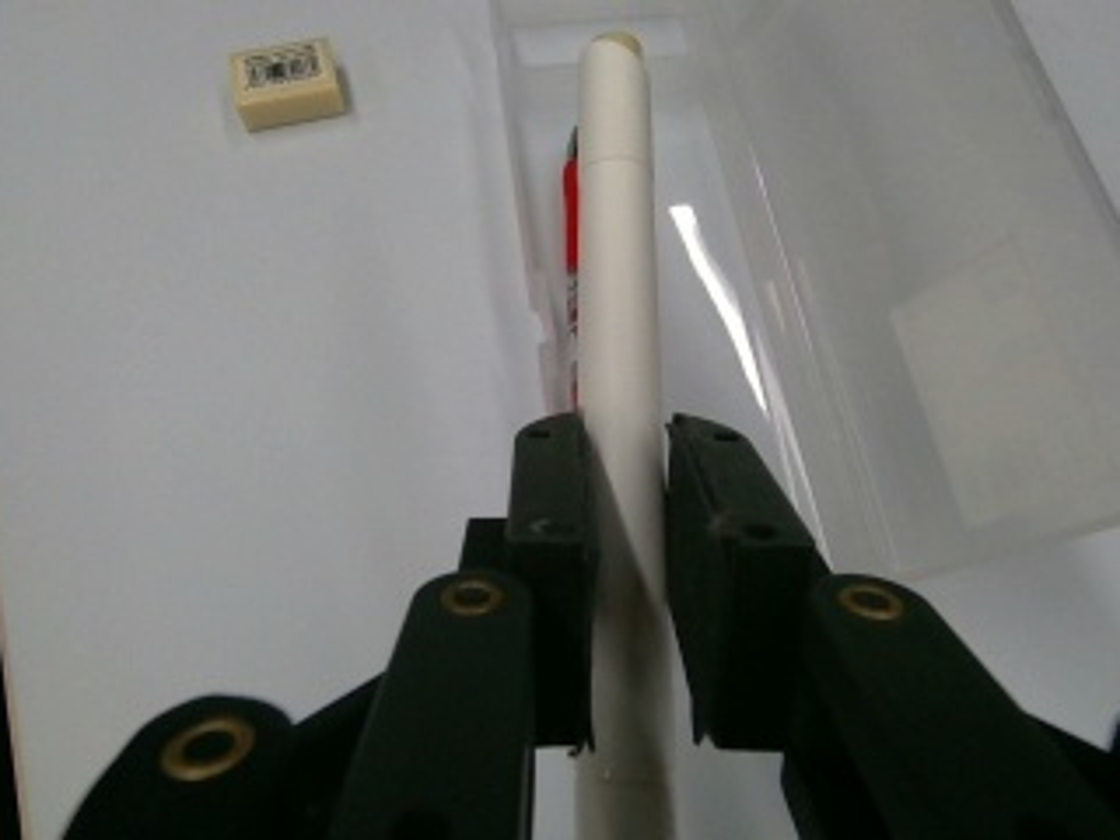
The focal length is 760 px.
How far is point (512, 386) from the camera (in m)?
0.214
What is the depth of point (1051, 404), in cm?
14.7
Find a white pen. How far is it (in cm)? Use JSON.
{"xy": [617, 264], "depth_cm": 9.5}
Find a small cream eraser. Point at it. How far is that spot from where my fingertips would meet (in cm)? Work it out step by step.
Where the fingertips would meet: pixel (608, 464), depth: about 11.2 cm
Small cream eraser: pixel (285, 85), depth: about 23.7 cm
Forward = object depth - fingertip depth = 23.7 - 11.2 = 12.5 cm
Right of the fingertips: about -9.1 cm
Down from the fingertips: about -11.1 cm
Total distance = sqrt(forward^2 + right^2 + down^2) = sqrt(12.5^2 + (-9.1)^2 + (-11.1)^2) = 19.0 cm
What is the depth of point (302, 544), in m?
0.196
